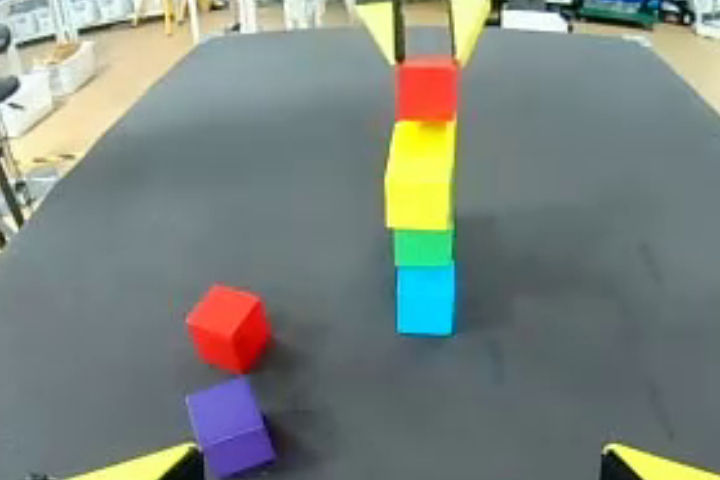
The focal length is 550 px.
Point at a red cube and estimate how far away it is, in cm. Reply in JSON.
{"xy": [230, 331], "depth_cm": 25.4}
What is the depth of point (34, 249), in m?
0.35
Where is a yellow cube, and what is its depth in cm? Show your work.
Position in the image: (419, 176)
Edges: (385, 175), (452, 175)
Size in pixels = 452 - 385 = 67 px
Actual size ≈ 3.1 cm
Distance from the camera = focal length · actual size / size in pixels = 550 · 3.1 / 67 = 25.4 cm
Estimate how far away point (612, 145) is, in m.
0.47
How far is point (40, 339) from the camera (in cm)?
28.3
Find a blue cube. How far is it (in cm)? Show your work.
Position in the image: (424, 305)
Edges: (427, 267), (427, 334)
Size in pixels = 334 - 267 = 67 px
Actual size ≈ 3.7 cm
Distance from the camera = focal length · actual size / size in pixels = 550 · 3.7 / 67 = 30.4 cm
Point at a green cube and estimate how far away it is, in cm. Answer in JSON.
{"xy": [419, 249], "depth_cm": 27.9}
